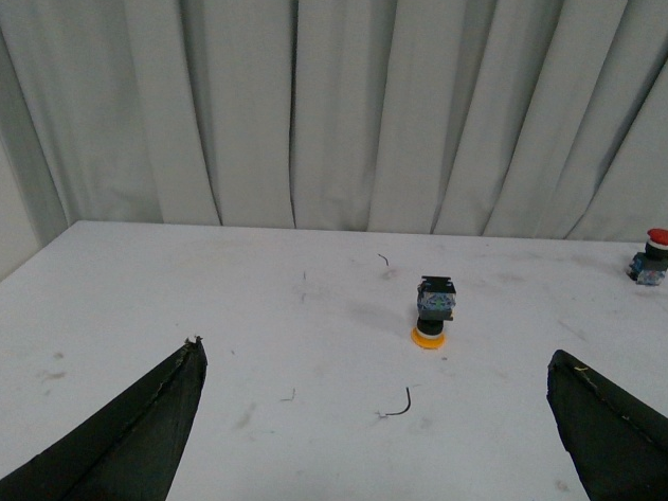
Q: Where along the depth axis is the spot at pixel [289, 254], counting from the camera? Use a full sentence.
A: Along the camera's viewing axis, the spot at pixel [289, 254] is 0.640 m out.
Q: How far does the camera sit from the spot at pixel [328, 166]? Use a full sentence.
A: The picture puts the spot at pixel [328, 166] at a depth of 0.636 m.
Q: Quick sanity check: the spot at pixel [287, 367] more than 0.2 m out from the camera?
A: yes
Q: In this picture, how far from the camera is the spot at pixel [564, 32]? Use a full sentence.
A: Seen from the camera, the spot at pixel [564, 32] lies at a depth of 0.511 m.
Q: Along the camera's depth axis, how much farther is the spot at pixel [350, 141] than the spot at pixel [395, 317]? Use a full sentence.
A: From the camera, the spot at pixel [350, 141] is more distant than the spot at pixel [395, 317] by 0.090 m.
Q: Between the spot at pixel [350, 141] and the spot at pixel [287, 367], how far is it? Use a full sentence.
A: The distance from the spot at pixel [287, 367] to the spot at pixel [350, 141] is 0.334 m.
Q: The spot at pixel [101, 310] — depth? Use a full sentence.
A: Measured from the camera, the spot at pixel [101, 310] is 0.513 m away.
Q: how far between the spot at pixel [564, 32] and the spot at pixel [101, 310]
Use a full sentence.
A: The spot at pixel [564, 32] and the spot at pixel [101, 310] sit about 0.659 m from each other.
